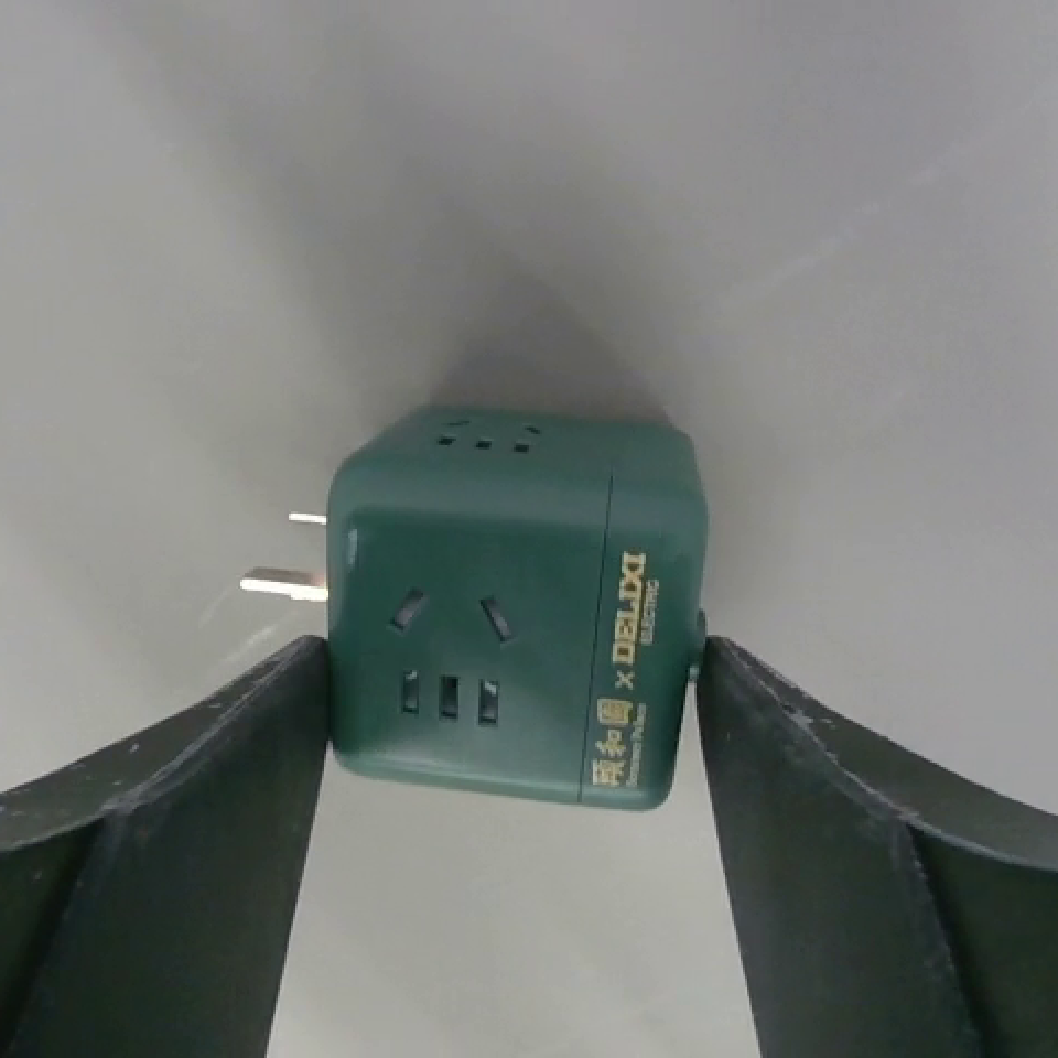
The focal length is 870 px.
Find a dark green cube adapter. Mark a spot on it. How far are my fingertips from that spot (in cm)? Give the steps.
Where the fingertips would meet: at (513, 654), depth ≈ 14.9 cm
Dark green cube adapter: at (519, 633), depth ≈ 13.0 cm
Ahead = object depth − fingertip depth = 13.0 − 14.9 = -1.9 cm
Right of the fingertips ≈ 0.1 cm
Down from the fingertips ≈ -0.6 cm
Total distance = √(ahead² + right² + down²) = √((-1.9)² + 0.1² + (-0.6)²) = 2.0 cm
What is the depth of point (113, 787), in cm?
8.2
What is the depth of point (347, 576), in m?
0.132
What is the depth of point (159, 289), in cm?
18.0
